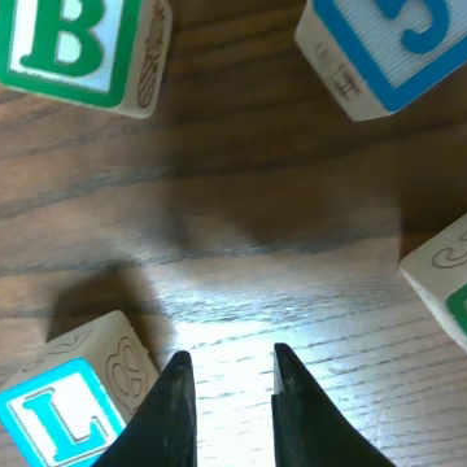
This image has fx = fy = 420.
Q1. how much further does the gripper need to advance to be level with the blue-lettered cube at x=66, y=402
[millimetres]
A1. Roughly 6 mm ahead of the tips.

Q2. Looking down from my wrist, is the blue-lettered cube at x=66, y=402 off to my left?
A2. Yep.

